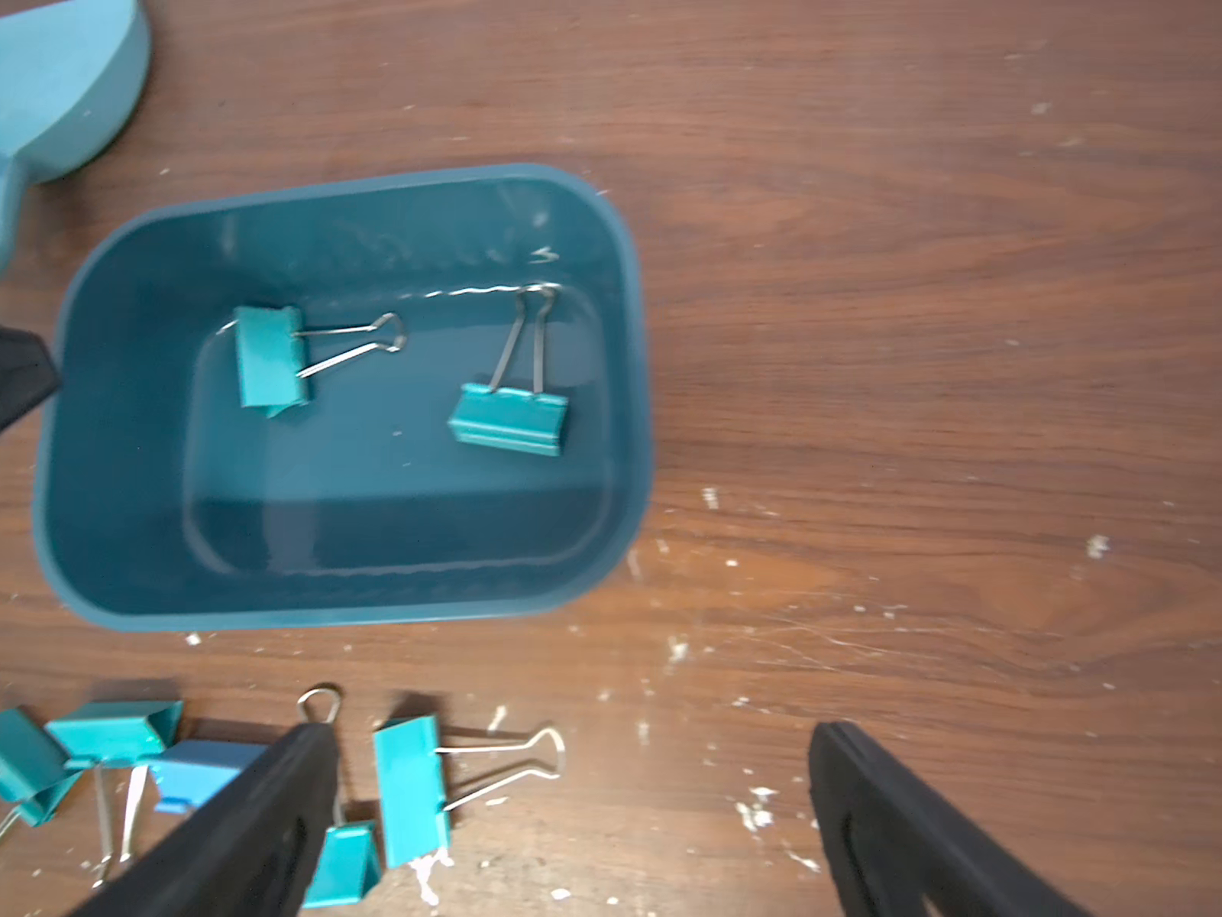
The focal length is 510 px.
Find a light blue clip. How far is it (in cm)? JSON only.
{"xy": [408, 743], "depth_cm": 23.1}
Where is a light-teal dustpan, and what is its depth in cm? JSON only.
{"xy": [26, 84], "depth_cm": 34.3}
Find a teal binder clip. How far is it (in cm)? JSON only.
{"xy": [505, 418], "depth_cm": 25.1}
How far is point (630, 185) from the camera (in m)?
0.289
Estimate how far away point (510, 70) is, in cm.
31.4
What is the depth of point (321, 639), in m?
0.256
